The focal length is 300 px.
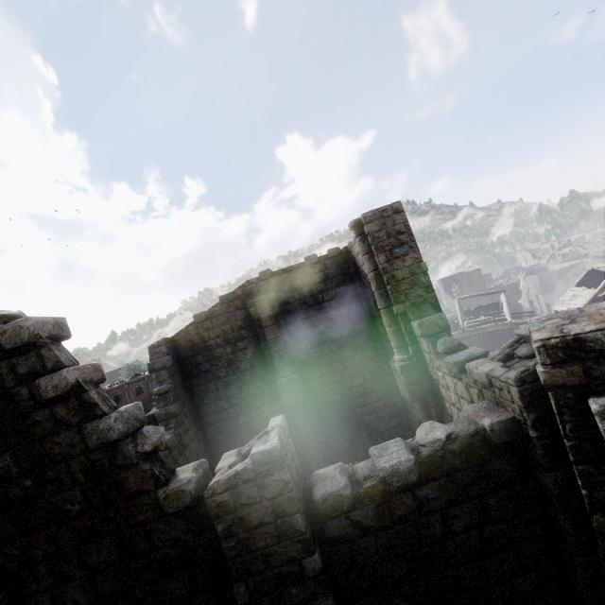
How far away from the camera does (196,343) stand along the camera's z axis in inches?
564

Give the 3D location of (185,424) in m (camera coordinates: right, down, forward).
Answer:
(-4.97, 5.21, 12.88)

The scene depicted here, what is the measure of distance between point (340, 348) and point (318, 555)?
394 inches

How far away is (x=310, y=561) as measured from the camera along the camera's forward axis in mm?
4539

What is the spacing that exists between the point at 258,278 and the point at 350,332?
199 inches

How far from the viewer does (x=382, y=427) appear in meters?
14.2

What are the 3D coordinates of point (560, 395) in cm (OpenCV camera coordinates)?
(331, 120, 389)

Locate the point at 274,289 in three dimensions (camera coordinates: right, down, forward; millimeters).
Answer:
(-1326, -607, 14383)

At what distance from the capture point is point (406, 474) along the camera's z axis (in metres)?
4.90

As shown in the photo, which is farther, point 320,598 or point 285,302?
point 285,302

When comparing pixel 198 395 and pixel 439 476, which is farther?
pixel 198 395

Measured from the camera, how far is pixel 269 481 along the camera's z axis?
15.0ft

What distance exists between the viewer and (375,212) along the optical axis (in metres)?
9.38

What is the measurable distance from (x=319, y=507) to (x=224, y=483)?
1.60 meters

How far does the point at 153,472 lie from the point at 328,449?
10.9m

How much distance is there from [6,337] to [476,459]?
7890mm

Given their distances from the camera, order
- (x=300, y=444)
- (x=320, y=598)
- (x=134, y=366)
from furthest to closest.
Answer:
(x=134, y=366) → (x=300, y=444) → (x=320, y=598)

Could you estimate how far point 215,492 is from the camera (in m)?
4.58

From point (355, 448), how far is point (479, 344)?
24.8m

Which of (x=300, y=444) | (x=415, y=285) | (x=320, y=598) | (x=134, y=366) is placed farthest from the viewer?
(x=134, y=366)

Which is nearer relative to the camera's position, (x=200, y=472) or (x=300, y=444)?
(x=200, y=472)

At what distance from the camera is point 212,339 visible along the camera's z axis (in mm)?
14336

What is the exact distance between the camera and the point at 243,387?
47.0 ft
